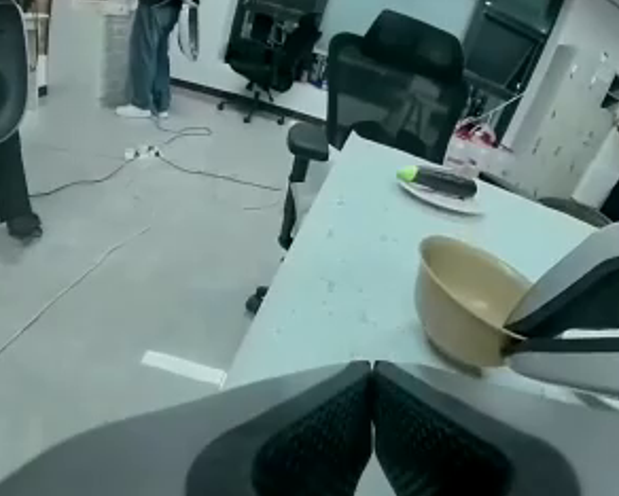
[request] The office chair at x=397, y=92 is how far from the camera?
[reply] 3.0 feet
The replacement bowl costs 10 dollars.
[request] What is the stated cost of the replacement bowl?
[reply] 10 dollars
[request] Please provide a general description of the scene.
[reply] The photo shows an indoor workspace with a white table that holds a bowl and a plate with a dark, elongated object that has a green end. Dark office chairs stand beyond the table, and cables run across the pale floor. Dark gripper fingers appear at the bottom, and a person in jeans is partly visible in the background.
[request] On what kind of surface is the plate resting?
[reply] The plate is resting on a white tabletop.
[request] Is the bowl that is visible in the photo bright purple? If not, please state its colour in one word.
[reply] Tan
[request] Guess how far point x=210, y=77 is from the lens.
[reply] 10.8 feet
